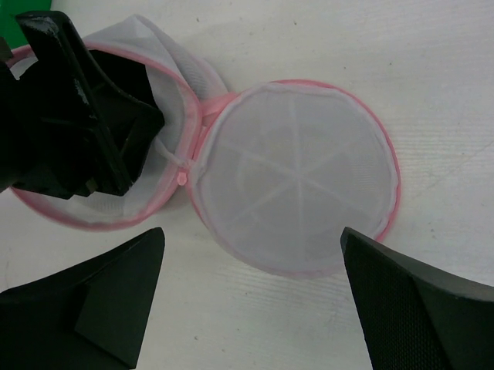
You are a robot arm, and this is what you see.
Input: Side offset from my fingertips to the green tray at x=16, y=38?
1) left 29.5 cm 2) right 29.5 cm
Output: 1) left 29.5 cm
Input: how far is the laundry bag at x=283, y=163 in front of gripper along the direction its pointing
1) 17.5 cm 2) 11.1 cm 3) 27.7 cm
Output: 2) 11.1 cm
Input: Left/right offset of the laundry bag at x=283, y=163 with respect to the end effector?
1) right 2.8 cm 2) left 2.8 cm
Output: 1) right 2.8 cm
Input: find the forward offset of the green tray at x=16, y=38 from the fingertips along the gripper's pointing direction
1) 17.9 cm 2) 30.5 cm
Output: 2) 30.5 cm
